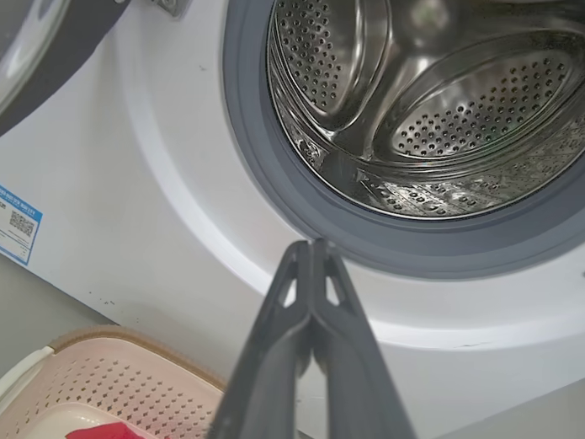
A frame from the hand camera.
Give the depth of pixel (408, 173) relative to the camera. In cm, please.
74.2 cm

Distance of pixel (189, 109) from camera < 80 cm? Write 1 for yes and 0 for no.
1

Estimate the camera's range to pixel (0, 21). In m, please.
0.156 m

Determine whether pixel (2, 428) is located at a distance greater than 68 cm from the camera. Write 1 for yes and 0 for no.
0

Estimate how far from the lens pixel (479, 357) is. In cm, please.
40.7 cm

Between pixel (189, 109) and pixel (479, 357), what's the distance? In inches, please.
14.4 in

